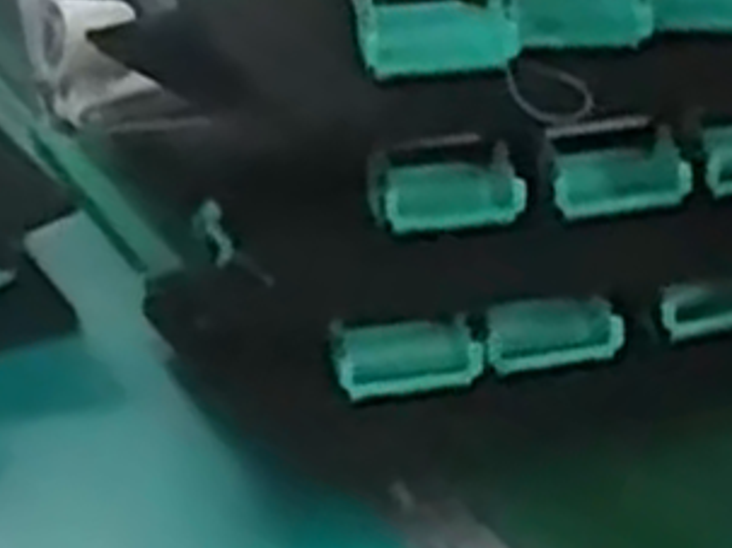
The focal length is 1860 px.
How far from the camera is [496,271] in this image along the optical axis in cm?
95.3

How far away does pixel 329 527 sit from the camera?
92.9 centimetres

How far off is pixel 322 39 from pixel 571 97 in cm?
20.5

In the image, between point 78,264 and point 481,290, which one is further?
point 78,264

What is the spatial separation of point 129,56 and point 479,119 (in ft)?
1.708

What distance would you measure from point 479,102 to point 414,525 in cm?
21.7

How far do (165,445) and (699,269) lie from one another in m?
0.303

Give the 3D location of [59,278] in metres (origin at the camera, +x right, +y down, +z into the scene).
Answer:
(-0.184, 0.003, 1.144)

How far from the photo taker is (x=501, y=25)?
88.5 centimetres

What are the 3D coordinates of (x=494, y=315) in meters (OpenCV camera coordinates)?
(0.066, 0.021, 0.955)

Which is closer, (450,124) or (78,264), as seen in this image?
(450,124)

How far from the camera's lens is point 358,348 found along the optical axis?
945 mm

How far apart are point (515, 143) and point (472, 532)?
0.202 m

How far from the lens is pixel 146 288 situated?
44.71 inches

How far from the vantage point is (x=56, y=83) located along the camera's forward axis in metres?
1.483

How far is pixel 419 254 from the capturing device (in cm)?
95.2

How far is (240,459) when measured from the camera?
3.265 ft

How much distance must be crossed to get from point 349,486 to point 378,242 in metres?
0.126

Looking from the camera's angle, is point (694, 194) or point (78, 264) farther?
point (78, 264)

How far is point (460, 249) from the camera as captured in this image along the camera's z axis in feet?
3.110

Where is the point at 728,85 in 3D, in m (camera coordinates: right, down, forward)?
(0.191, -0.100, 0.974)
